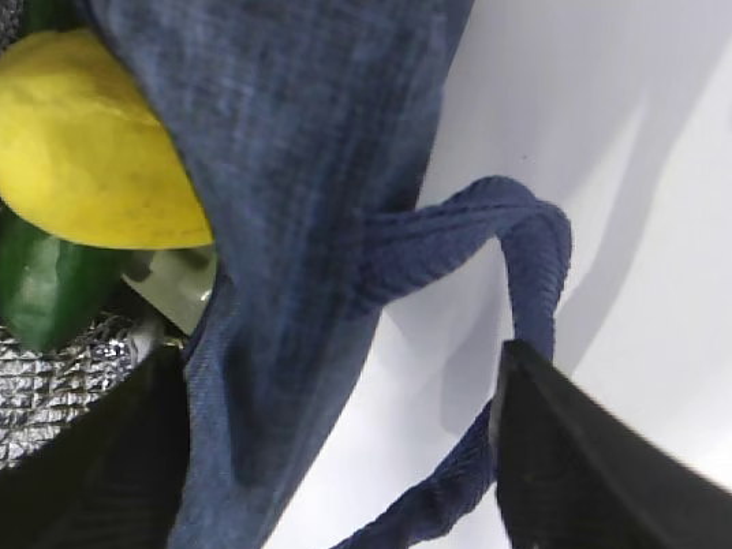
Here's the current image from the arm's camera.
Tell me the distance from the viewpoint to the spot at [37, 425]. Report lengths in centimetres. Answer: 19 cm from the camera.
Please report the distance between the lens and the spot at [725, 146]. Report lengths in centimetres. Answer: The depth is 18 cm.
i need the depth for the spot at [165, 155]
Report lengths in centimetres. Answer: It's roughly 13 cm from the lens.
